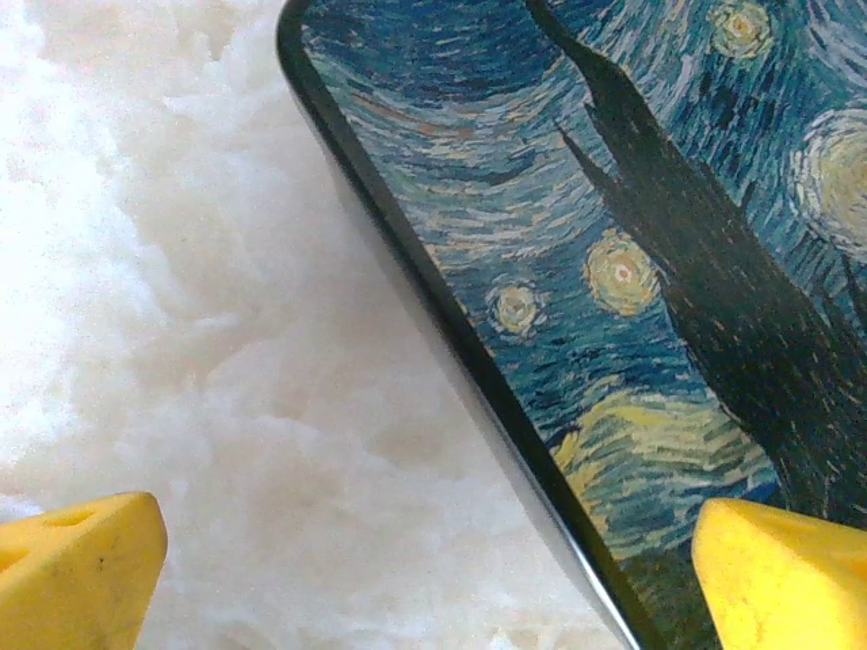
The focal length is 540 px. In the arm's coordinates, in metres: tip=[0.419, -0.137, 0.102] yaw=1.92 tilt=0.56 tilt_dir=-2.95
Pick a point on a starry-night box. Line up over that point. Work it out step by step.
Starry-night box: pixel (650, 271)
Going straight down, the gripper lands at: (403, 454)
Gap right in the picture ≈ 0.041 m
Gap up in the picture ≈ 0.046 m
Picture right, in the arm's axes = (cos(yaw), sin(yaw)) = (cos(1.92), sin(1.92)) = (-0.342, 0.940)
Picture up, in the arm's axes = (-sin(yaw), cos(yaw)) = (-0.940, -0.342)
Move = gap right · picture right + gap up · picture up = 0.041 · (-0.342, 0.940) + 0.046 · (-0.940, -0.342) = (-0.057, 0.023) m
New position = tip + move = (0.419, -0.137) + (-0.057, 0.023) = (0.362, -0.114) m
Distance to move = √((-0.057)² + 0.023²) = 0.061 m
Lined up before the move (within 0.02 m)? 0.061 ≥ 0.02, so no
